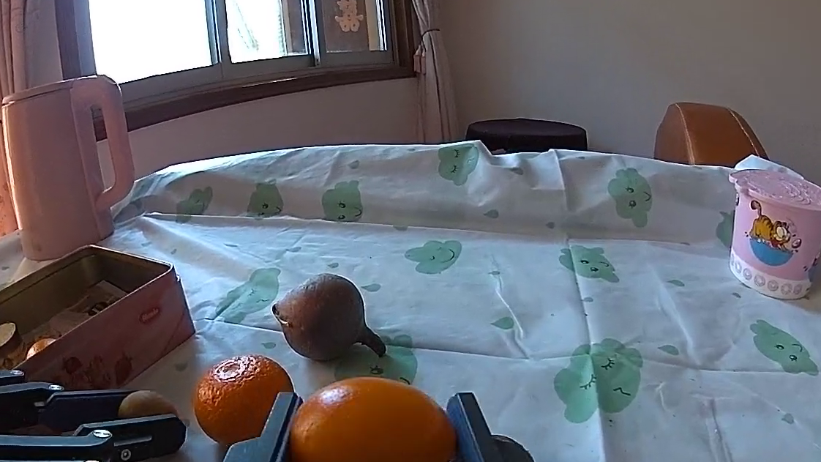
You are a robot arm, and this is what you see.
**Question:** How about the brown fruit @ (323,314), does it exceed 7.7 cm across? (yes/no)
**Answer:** No

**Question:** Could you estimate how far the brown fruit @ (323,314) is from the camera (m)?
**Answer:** ~0.229 m

